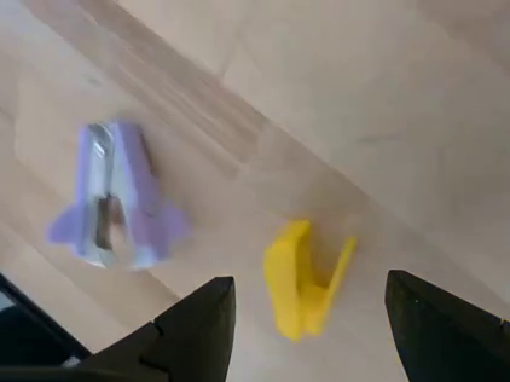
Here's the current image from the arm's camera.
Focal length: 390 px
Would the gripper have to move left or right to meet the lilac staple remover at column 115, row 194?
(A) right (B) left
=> (B) left
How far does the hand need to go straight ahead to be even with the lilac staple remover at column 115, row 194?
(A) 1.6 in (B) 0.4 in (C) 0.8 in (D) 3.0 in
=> (A) 1.6 in
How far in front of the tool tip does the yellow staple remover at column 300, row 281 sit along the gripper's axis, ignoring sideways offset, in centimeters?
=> 1.5 cm.
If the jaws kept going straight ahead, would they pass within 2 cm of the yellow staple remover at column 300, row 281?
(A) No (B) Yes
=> (B) Yes
